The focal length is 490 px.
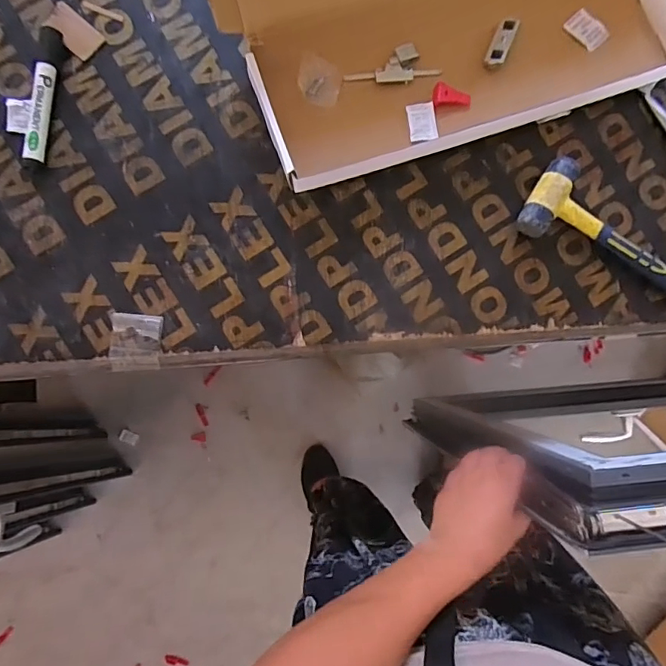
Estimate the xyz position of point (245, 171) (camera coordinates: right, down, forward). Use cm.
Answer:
(-8.4, -15.5, 47.2)

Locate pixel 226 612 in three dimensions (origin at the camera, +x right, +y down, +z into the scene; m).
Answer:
(-0.257, 0.677, 1.190)

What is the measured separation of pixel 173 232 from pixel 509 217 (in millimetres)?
324

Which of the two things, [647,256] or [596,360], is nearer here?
[647,256]

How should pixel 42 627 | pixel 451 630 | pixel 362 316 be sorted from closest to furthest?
pixel 451 630 < pixel 362 316 < pixel 42 627

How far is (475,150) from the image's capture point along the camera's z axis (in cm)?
47.8

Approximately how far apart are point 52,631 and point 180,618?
35.5cm

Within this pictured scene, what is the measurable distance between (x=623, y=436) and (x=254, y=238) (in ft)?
3.335

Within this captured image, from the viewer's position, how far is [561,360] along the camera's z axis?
53.57 inches

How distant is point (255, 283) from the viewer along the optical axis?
0.464 metres

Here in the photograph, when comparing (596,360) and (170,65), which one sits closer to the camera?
(170,65)

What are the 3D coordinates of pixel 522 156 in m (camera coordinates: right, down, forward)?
(0.187, -0.175, 0.487)

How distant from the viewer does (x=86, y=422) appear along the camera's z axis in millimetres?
1165

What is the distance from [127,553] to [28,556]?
22.8 cm

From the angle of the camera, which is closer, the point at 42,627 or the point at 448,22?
the point at 448,22

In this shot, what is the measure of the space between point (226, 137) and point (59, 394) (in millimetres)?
864

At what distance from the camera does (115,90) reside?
0.468 meters

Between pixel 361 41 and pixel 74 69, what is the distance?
275mm

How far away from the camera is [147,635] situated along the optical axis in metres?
1.213

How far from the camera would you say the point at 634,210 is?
1.644 ft

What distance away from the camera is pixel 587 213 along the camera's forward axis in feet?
1.562

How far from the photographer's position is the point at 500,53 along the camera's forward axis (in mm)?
482

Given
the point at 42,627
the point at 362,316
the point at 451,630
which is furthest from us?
the point at 42,627
